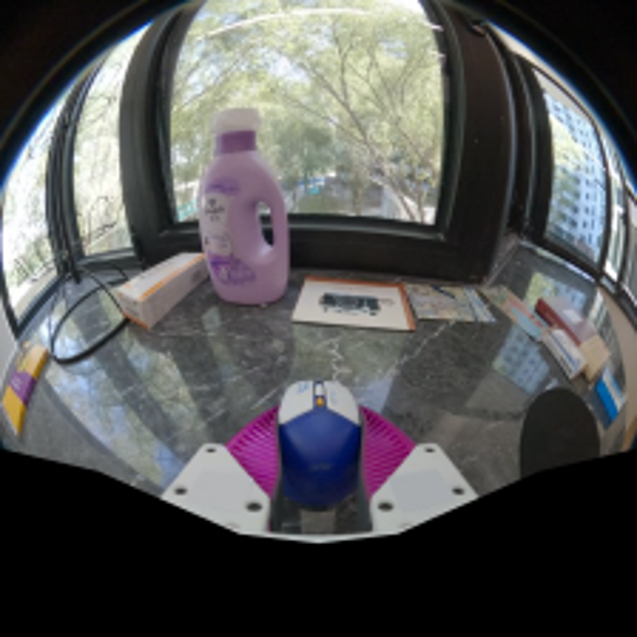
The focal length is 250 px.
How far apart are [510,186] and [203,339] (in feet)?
1.834

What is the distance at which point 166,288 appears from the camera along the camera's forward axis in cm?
32.2

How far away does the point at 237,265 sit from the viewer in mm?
317

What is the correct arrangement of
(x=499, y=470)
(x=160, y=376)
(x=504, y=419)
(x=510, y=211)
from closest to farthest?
(x=499, y=470) → (x=504, y=419) → (x=160, y=376) → (x=510, y=211)

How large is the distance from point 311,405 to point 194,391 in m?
0.161

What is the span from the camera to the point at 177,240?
41.0 centimetres

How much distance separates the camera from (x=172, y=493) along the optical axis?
5.7 cm

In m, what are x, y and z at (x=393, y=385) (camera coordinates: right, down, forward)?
(0.077, 0.069, 0.241)

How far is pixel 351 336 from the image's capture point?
0.300 m

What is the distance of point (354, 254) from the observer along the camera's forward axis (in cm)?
40.8

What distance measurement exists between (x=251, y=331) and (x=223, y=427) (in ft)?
0.449

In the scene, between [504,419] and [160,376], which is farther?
[160,376]

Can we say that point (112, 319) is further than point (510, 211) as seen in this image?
No

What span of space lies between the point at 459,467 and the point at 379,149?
44.4 cm

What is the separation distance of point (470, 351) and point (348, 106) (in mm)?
414

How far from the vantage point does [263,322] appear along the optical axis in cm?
32.2

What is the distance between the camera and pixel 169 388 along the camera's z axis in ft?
0.743

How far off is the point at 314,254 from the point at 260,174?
184mm

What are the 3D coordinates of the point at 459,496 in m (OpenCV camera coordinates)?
(0.049, 0.062, 0.058)

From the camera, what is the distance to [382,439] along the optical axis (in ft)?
0.363

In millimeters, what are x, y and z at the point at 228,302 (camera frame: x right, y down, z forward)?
(-136, -22, 359)

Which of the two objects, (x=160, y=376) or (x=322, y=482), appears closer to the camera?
(x=322, y=482)

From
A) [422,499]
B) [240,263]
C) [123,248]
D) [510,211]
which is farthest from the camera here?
[510,211]
